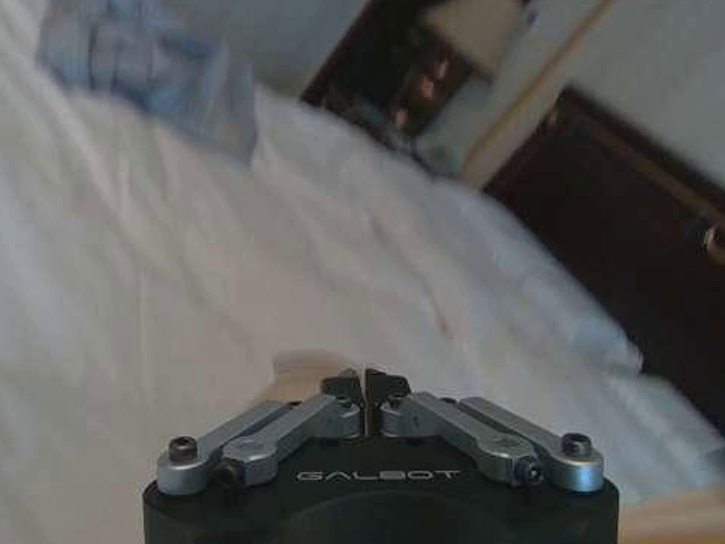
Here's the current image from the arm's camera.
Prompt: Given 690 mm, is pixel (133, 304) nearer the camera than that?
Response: Yep.

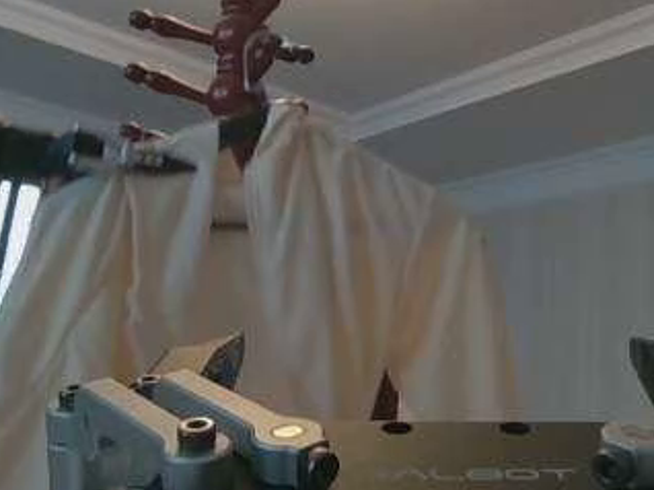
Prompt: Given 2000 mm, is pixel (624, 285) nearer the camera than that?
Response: Nope.

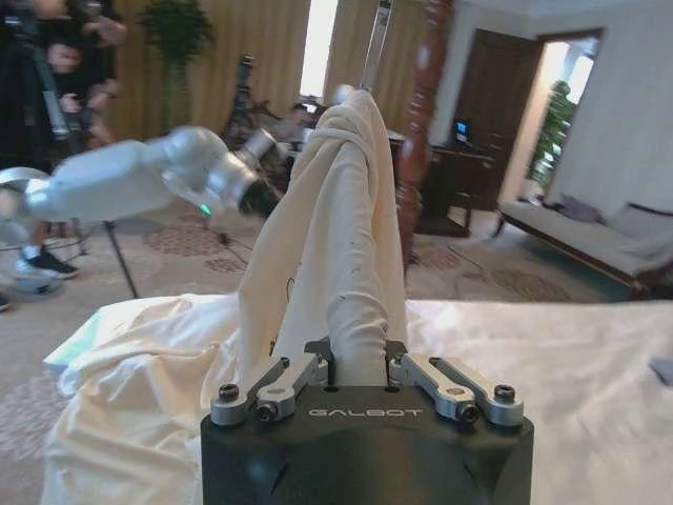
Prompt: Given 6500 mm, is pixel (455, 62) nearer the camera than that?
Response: Yep.

